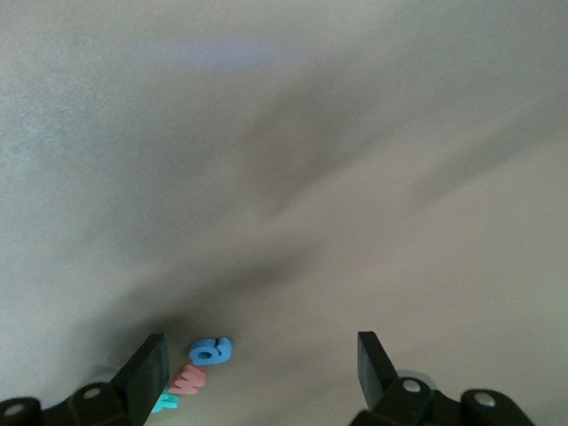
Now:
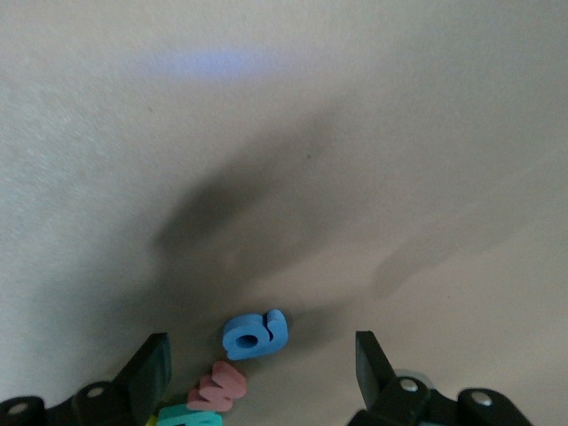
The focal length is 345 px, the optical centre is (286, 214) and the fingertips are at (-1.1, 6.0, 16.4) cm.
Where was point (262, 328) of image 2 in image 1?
[214, 348]
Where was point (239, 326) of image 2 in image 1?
[200, 346]
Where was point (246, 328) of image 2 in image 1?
[204, 348]
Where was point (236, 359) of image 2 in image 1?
[197, 365]
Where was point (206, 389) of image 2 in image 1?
[179, 381]
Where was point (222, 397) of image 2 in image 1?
[189, 386]
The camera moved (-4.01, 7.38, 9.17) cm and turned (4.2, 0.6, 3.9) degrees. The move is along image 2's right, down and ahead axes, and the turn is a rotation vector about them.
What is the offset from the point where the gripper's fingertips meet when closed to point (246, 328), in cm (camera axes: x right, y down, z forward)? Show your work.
Match in image 1: (204, 348)
Lens distortion: small
Corrected for the turn = (204, 348) rotated by (-4.2, -0.6, -3.9) degrees = (208, 384)
Disparity in y = 384 - 328 = 56 px
Pixels from centre = 384 - 214 = 170 px
Depth = (focal length * move down - pixels from centre * move ahead) / disparity = (345 * 7.38 - 170 * 9.17) / 56 = (2546.1 - 1558.9) / 56 = 987.2 / 56 = 17.6 cm
Right of the camera = (x - centre x) * depth / focal length = (246 - 286) * 17.6 / 345 = -2.0 cm
Down from the camera = (y - centre y) * depth / focal length = (328 - 214) * 17.6 / 345 = 5.8 cm
Offset = (right, down, depth) - fingertips = (-2.0, 5.8, 17.6) - (-1.1, 6.0, 16.4) = (-0.9, -0.2, 1.2) cm
Would closing now pinch that exact spot? maybe
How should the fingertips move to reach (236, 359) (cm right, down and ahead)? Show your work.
Match in image 1: (197, 365)
Lens distortion: small
Corrected for the turn = (197, 365) rotated by (-4.2, -0.6, -3.9) degrees = (202, 403)
Disparity in y = 403 - 359 = 44 px
Pixels from centre = 403 - 214 = 189 px
Depth = (focal length * move down - pixels from centre * move ahead) / disparity = (345 * 7.38 - 189 * 9.17) / 44 = (2546.1 - 1733.13) / 44 = 812.97 / 44 = 18.5 cm
Right of the camera = (x - centre x) * depth / focal length = (236 - 286) * 18.5 / 345 = -2.7 cm
Down from the camera = (y - centre y) * depth / focal length = (359 - 214) * 18.5 / 345 = 7.8 cm
Offset = (right, down, depth) - fingertips = (-2.7, 7.8, 18.5) - (-1.1, 6.0, 16.4) = (-1.6, 1.8, 2.1) cm
Would closing now pinch that exact spot? no
